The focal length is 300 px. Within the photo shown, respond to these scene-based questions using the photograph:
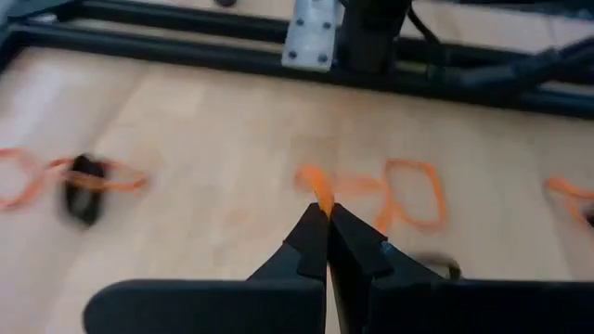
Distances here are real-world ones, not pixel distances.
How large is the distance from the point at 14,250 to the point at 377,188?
0.285 meters

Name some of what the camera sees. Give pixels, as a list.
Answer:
- orange band (319, 189)

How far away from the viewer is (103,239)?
22.8 cm

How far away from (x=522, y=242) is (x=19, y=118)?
1.510 feet

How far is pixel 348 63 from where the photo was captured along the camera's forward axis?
302 mm

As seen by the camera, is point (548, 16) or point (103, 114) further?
point (548, 16)

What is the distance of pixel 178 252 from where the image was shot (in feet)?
0.742

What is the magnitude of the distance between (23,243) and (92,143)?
9.4cm

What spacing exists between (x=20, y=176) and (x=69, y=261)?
9.5 centimetres

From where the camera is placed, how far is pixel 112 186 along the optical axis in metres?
0.248

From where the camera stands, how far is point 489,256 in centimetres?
23.5

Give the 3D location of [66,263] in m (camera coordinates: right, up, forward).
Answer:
(-0.171, -0.068, 0.218)

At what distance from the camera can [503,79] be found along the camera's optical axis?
0.946 feet

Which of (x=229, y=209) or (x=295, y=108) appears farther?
(x=295, y=108)

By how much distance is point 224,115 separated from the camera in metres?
0.294

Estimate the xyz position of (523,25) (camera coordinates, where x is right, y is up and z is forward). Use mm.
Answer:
(294, 189, 390)

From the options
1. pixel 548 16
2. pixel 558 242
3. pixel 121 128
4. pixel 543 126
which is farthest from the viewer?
pixel 548 16

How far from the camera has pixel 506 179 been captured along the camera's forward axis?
0.272 metres
